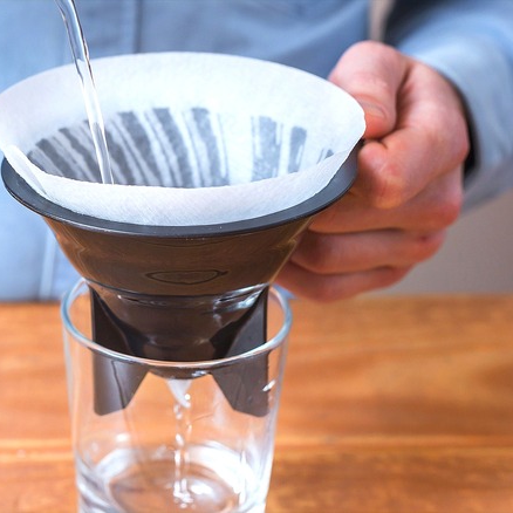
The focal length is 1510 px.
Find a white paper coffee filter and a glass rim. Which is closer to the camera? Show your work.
White paper coffee filter: at (179, 137), depth: about 56.1 cm
Glass rim: at (171, 364), depth: about 50.6 cm
Depths: 50.6 < 56.1
Closer to the camera: glass rim
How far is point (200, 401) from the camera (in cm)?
54.1
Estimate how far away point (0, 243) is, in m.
0.802
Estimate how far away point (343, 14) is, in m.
0.793
